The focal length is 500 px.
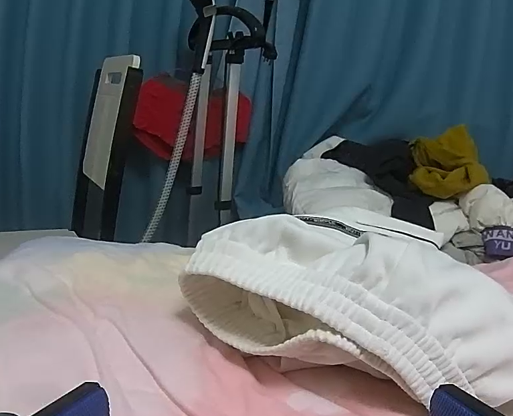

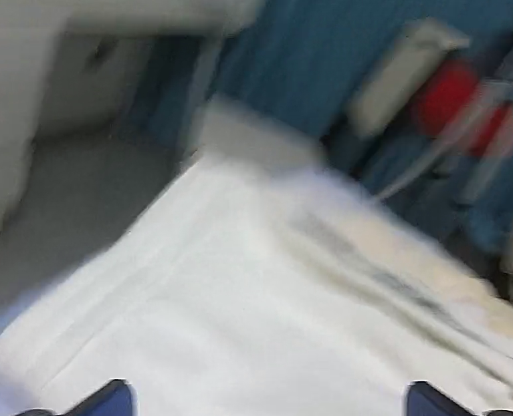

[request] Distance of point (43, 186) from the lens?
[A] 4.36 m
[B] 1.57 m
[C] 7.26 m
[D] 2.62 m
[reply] B
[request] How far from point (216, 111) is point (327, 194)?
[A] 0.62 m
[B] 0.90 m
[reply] B
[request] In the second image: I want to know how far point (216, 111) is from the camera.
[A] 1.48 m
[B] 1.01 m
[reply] A
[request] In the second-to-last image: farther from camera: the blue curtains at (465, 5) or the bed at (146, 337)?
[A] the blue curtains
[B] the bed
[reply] A
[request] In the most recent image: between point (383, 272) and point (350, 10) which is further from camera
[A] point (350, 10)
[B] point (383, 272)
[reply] A
